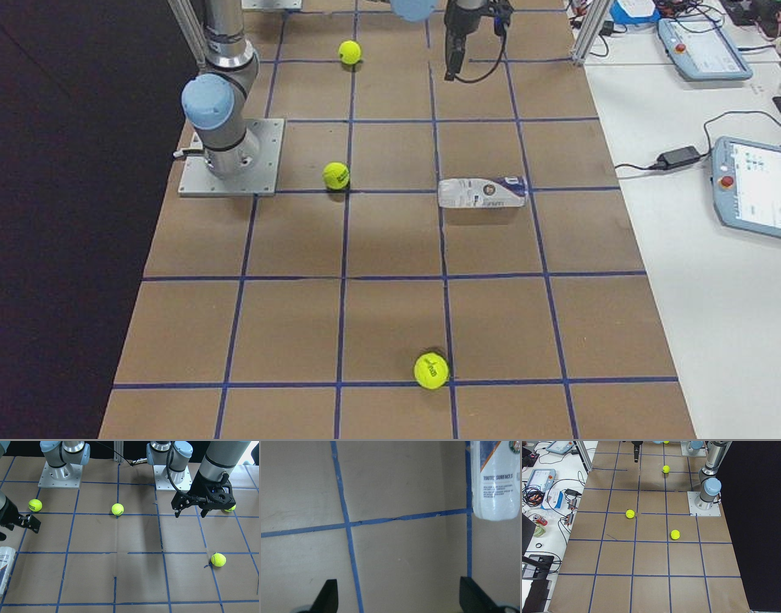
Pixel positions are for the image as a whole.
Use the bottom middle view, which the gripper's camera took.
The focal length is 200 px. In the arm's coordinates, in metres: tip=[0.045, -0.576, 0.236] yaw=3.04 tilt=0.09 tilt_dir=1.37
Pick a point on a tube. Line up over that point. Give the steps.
Tube: pixel (497, 467)
Spot straight below the gripper: (389, 519)
Offset right in the image ~ 0.163 m
Offset up in the image ~ 0.094 m
Image right, in the arm's axes = (cos(yaw), sin(yaw)) = (cos(3.04), sin(3.04)) = (-0.995, 0.101)
Image up, in the arm's axes = (-sin(yaw), cos(yaw)) = (-0.101, -0.995)
Move = offset right * image right + offset up * image up = 0.163 * (-0.995, 0.101) + 0.094 * (-0.101, -0.995) = (-0.172, -0.077) m
Goal = tip + move = (0.045, -0.576) + (-0.172, -0.077) = (-0.127, -0.653) m
Distance to move = sqrt((-0.172)**2 + (-0.077)**2) = 0.188 m
Lined up to begin with (within 0.02 m)? 0.188 >= 0.02, so no
